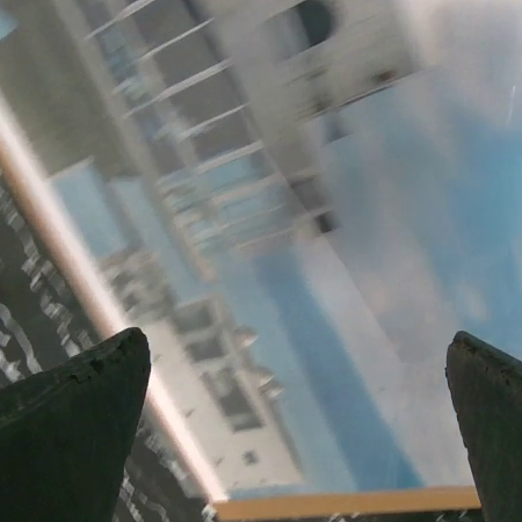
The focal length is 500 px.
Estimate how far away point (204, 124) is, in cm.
22.5
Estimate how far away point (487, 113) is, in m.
0.189
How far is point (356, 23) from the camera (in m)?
0.189
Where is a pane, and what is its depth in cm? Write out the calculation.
Pixel: (185, 58)
Endpoints: (177, 41), (193, 75)
Apparent size = sqrt((193 - 177)^2 + (75 - 41)^2) = 38 px
Physical size ≈ 1.5 cm
Distance from the camera = focal length * physical size / apparent size = 500 * 1.5 / 38 = 19.7 cm
